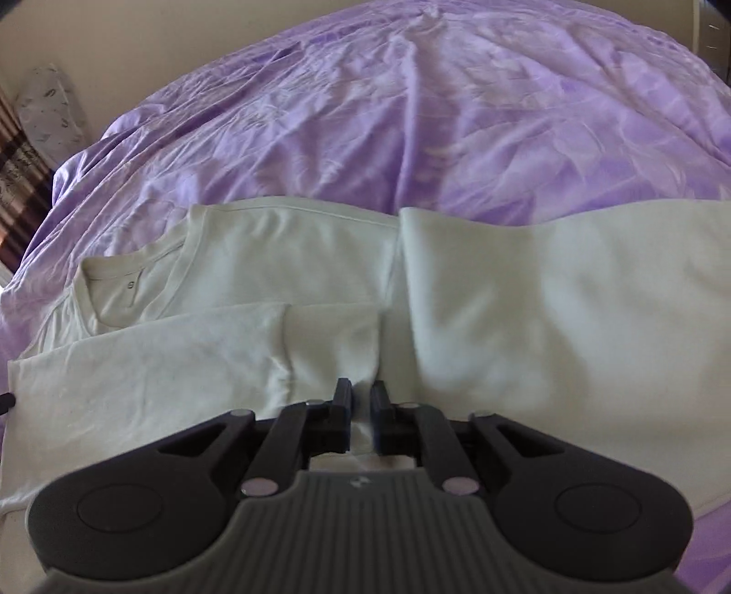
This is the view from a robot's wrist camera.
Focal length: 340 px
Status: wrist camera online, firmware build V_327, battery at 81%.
Query: Say which is nearer to the lens: the white T-shirt @ column 283, row 256 or the purple bedspread @ column 411, row 114.
Result: the white T-shirt
Query: Ranking the spot at pixel column 457, row 460 and the spot at pixel column 410, row 269 by distance from the camera, which comes out farther?
Result: the spot at pixel column 410, row 269
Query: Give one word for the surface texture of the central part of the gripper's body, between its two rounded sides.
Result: Ribbed
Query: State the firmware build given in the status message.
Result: V_327
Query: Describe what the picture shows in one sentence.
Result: A pale, partly folded T-shirt lies on a shiny purple bedcover, with a black two-fingered gripper in the foreground.
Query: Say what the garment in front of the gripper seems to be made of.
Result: Soft knitted fabric, probably cotton
